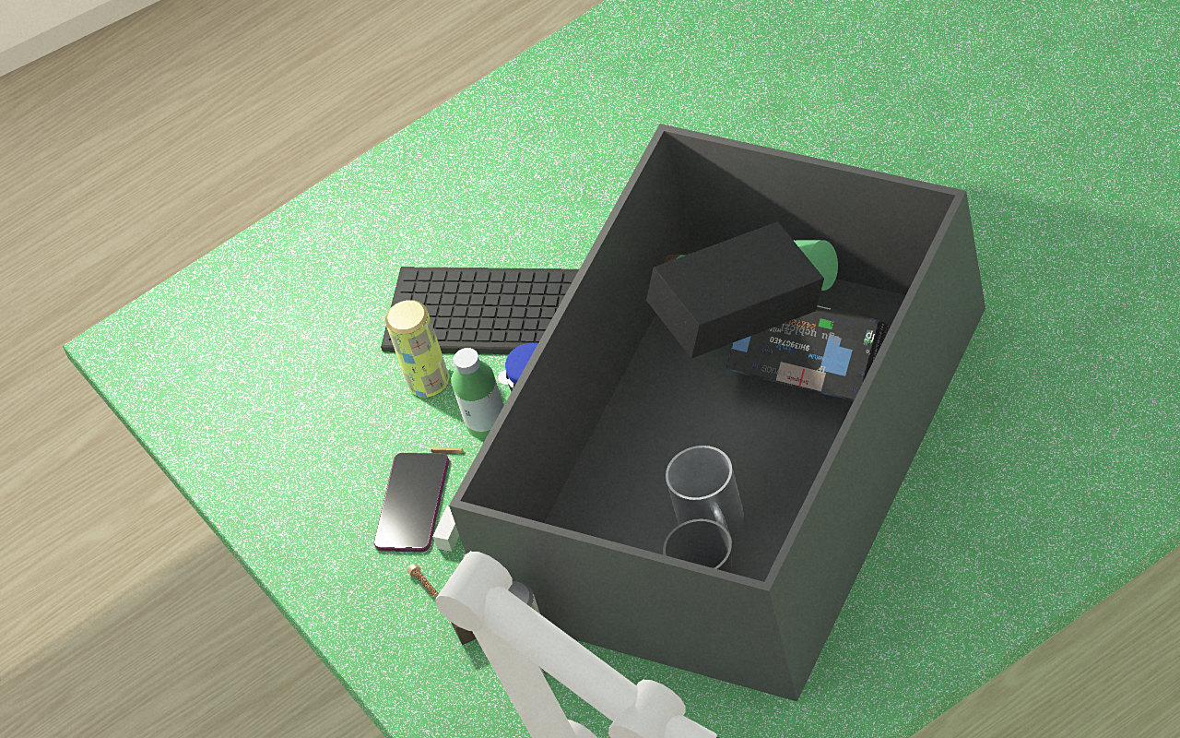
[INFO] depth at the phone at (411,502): 4.81 m
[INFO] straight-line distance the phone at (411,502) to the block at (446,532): 0.08 m
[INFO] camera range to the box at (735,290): 4.62 m
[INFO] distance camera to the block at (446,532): 4.75 m
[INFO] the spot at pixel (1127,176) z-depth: 4.93 m
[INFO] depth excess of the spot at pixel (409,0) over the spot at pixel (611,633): 1.87 m
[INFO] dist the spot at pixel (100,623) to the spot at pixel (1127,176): 1.73 m
